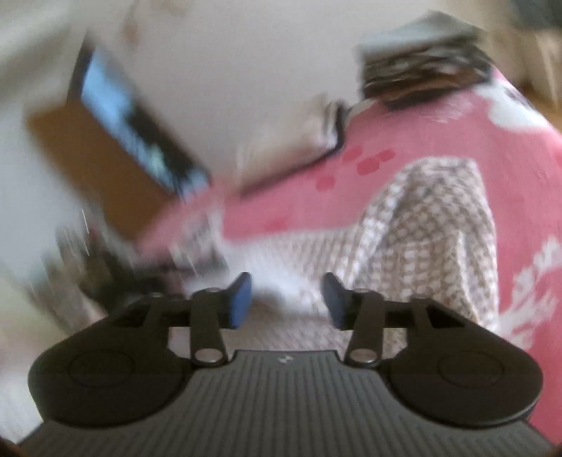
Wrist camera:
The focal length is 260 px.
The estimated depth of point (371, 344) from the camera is 0.2 feet.
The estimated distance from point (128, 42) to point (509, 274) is 7.2 feet.
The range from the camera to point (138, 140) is 7.0 feet.
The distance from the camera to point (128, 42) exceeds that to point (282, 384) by 4.1 feet.
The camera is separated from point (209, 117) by 5.4 feet.
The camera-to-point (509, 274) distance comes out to 0.5 feet.
